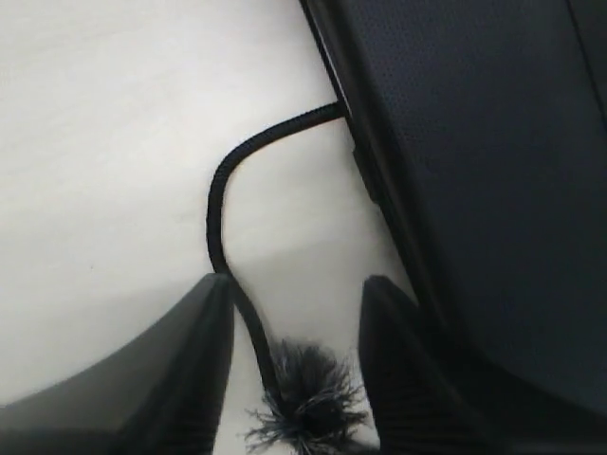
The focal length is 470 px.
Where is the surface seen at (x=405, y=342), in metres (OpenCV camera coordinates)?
(0.019, 0.024, 0.084)

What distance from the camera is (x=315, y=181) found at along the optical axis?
223 millimetres

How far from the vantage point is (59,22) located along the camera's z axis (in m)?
0.220

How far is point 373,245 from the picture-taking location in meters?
0.225

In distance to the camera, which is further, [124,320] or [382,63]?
[124,320]

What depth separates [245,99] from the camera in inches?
8.69

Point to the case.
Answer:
(474, 142)

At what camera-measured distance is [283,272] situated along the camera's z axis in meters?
0.228

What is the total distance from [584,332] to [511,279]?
3.0cm

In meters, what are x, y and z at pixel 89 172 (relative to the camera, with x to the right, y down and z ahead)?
(-0.102, -0.016, 0.227)

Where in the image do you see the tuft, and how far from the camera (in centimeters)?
[308,399], 23.1 centimeters

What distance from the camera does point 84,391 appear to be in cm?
6.4

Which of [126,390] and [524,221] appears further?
[524,221]

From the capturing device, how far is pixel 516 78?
0.166 meters

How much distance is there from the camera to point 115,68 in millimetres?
222

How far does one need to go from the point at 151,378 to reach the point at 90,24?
202mm

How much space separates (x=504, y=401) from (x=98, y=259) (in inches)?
8.27

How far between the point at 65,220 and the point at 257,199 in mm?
94

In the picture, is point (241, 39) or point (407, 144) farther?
point (241, 39)
